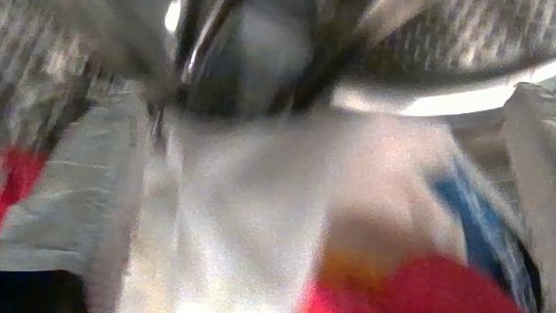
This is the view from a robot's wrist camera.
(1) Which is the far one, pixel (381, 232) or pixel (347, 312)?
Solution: pixel (381, 232)
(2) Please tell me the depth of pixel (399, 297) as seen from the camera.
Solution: 9.5 inches
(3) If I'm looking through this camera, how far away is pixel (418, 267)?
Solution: 10.2 inches
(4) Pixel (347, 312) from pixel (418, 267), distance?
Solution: 2.0 inches
